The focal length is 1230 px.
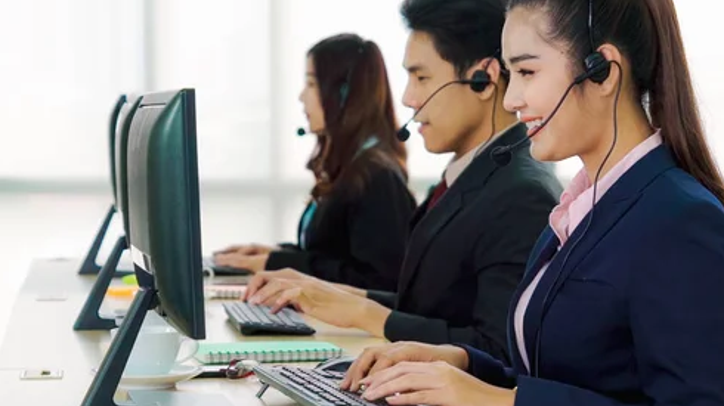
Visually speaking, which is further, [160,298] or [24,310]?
[24,310]

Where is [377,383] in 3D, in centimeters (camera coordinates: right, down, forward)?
(2, 24, 161)

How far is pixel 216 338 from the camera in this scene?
233 cm

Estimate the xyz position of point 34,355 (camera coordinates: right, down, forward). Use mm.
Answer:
(-581, 270, 2197)

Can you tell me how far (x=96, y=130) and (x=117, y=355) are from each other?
3.63 m

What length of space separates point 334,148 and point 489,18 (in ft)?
3.92

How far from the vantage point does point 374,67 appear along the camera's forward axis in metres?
3.64

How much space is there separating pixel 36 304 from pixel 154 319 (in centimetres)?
106

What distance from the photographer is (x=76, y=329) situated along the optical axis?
2482mm

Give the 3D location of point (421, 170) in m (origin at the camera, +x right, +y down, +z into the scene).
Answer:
(0.26, -0.14, 5.37)

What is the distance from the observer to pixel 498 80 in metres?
2.45

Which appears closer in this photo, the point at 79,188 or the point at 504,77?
the point at 504,77

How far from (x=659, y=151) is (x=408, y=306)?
3.01 ft

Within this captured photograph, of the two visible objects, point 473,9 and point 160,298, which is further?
point 473,9

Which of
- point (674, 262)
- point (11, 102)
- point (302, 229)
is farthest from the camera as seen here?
point (11, 102)

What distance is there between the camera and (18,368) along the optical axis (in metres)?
2.06

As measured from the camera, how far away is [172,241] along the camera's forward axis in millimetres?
1520

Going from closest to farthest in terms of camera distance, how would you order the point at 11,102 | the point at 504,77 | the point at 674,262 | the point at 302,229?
the point at 674,262
the point at 504,77
the point at 302,229
the point at 11,102

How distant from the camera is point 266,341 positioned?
2.29m

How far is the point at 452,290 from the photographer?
7.65 feet

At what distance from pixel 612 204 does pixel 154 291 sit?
24.5 inches

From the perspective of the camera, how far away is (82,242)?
5.22m

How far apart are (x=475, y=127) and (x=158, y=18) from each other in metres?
2.94
